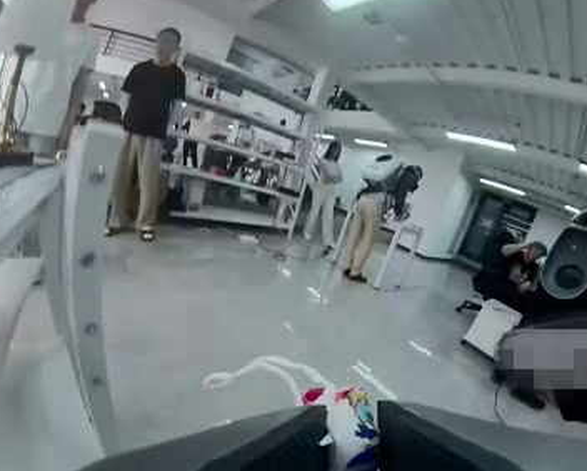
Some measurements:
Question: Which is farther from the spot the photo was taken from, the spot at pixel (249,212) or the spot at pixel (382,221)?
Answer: the spot at pixel (249,212)

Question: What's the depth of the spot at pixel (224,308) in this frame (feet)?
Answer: 5.1 feet

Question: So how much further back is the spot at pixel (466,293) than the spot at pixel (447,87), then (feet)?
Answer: 1.7 feet

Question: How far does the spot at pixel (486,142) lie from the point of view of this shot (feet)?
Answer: 10.7 feet

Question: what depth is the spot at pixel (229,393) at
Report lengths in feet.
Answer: 3.0 feet

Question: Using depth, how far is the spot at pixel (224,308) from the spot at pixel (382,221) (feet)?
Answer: 6.1 feet

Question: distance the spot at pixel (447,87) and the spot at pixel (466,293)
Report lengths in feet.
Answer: 11.0 feet

